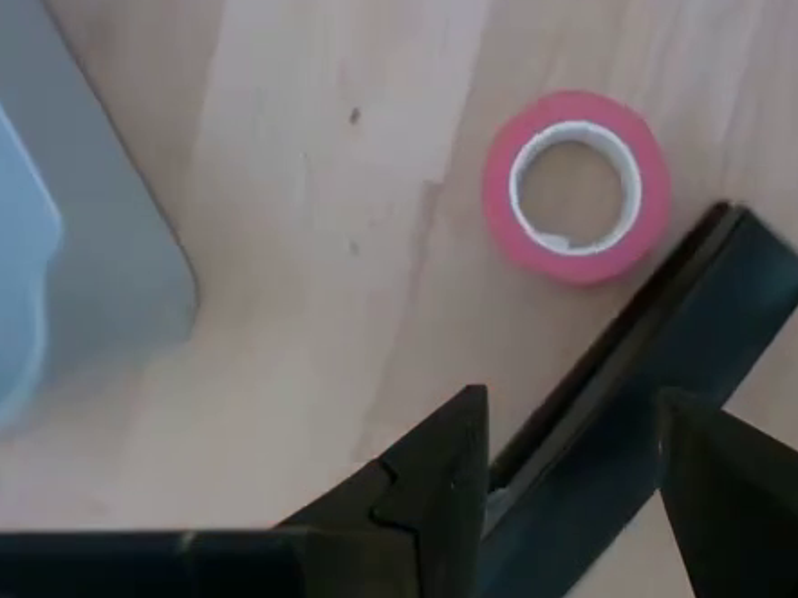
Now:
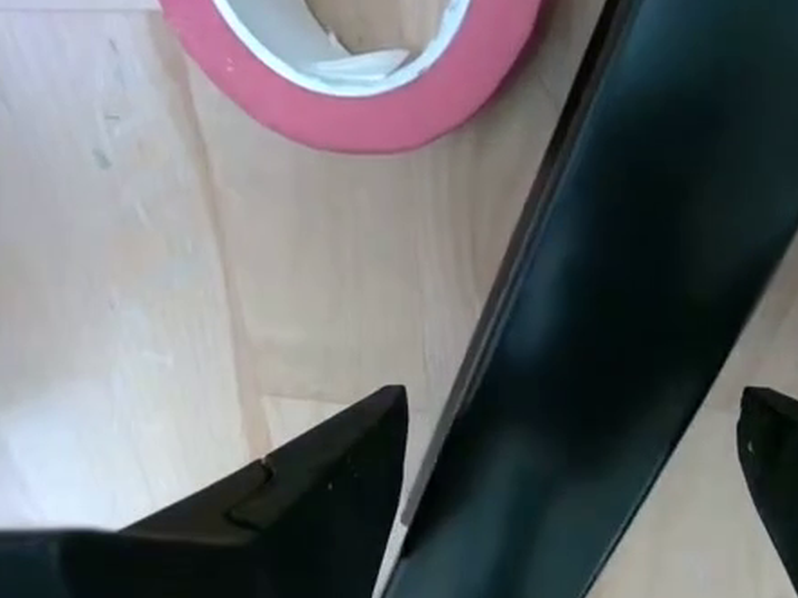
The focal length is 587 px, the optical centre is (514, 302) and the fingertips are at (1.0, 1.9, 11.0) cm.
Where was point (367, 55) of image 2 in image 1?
[555, 236]
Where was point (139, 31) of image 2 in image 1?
[421, 189]
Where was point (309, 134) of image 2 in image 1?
[526, 263]
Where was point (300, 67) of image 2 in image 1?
[533, 231]
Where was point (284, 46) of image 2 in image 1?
[527, 220]
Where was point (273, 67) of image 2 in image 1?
[524, 227]
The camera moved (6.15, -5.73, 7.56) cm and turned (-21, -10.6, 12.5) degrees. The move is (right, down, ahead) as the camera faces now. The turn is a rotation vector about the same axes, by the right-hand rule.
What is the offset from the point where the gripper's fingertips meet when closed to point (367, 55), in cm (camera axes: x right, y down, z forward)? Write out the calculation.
Same point in image 1: (555, 236)
Lens distortion: small
Corrected for the turn = (555, 236) rotated by (21, 10.6, -12.5) degrees = (635, -29)
Parallax in x = 635 − 367 = 268 px
Pixels from centre = 635 − 514 = 121 px
Depth = (focal length × move right − pixels from centre × move ahead) ÷ parallax = (587 × 6.15 − 121 × 7.56) ÷ 268 = (3610.05 − 914.76) ÷ 268 = 2695.29 ÷ 268 = 10.1 cm
Right of the camera = (x − centre x) × depth ÷ focal length = (367 − 514) × 10.1 ÷ 587 = -2.5 cm
Down from the camera = (y − centre y) × depth ÷ focal length = (55 − 302) × 10.1 ÷ 587 = -4.2 cm
Offset = (right, down, depth) − fingertips = (-2.5, -4.2, 10.1) − (1.0, 1.9, 11.0) = (-3.5, -6.1, -0.9) cm
Would closing now pinch that exact spot? no
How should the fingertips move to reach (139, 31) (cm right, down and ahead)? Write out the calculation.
Same point in image 1: (421, 189)
Lens distortion: small
Corrected for the turn = (421, 189) rotated by (21, 10.6, -12.5) degrees = (474, -42)
Parallax in x = 474 − 139 = 335 px
Pixels from centre = 474 − 514 = -40 px
Depth = (focal length × move right − pixels from centre × move ahead) ÷ parallax = (587 × 6.15 − (-40) × 7.56) ÷ 335 = (3610.05 − (-302.4)) ÷ 335 = 3912.45 ÷ 335 = 11.7 cm
Right of the camera ≈ -7.6 cm
Down from the camera ≈ -5.5 cm
Offset = (right, down, depth) − fingertips = (-7.6, -5.5, 11.7) − (1.0, 1.9, 11.0) = (-8.6, -7.4, 0.7) cm
Would closing now pinch that exact spot? no
